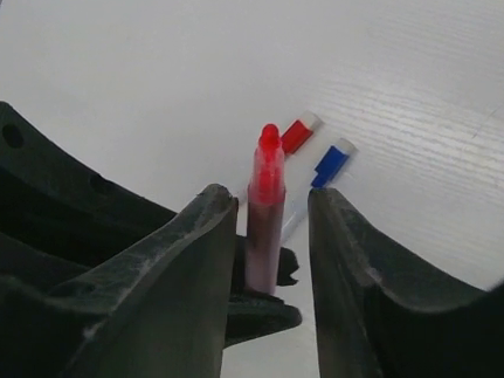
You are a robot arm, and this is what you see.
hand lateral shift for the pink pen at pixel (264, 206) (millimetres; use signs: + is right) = -2
